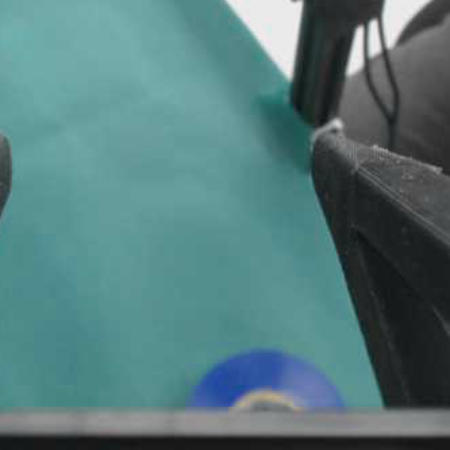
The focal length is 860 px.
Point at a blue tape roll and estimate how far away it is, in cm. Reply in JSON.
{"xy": [266, 379], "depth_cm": 39.1}
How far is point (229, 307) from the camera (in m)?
0.43
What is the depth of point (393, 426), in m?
0.08
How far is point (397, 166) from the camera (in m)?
0.14
